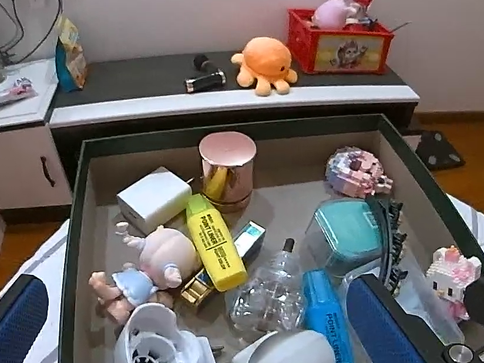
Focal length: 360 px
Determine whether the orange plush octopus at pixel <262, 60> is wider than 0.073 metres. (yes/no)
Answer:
Yes.
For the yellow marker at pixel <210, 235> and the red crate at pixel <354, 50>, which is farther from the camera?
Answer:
The red crate is further away.
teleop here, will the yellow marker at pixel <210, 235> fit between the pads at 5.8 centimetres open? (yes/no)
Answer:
Yes.
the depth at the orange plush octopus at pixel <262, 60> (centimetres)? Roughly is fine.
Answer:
Roughly 99 centimetres from the viewpoint.
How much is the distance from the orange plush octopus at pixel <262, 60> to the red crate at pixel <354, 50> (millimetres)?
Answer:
Best guess: 351 millimetres.
